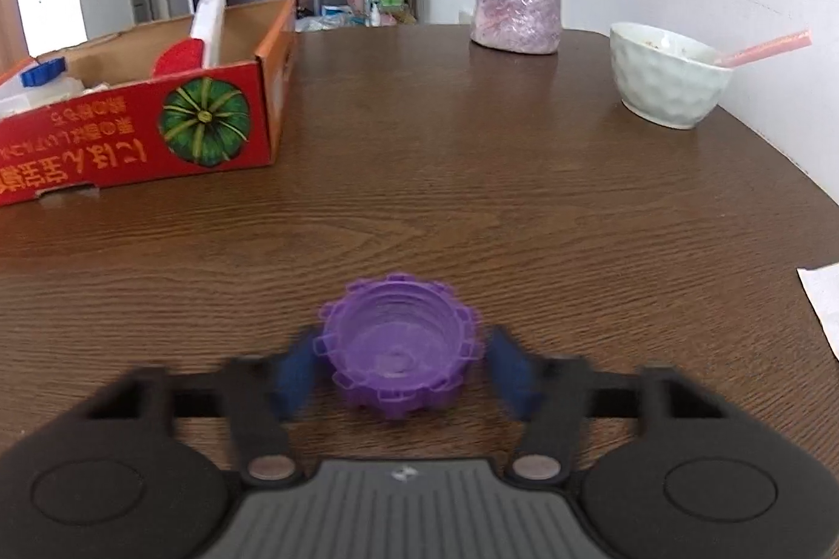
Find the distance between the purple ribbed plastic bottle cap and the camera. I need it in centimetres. About 14.1 cm.
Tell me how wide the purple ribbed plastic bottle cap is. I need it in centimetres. About 4.7 cm.
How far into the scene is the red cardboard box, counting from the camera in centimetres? About 24.1 cm.
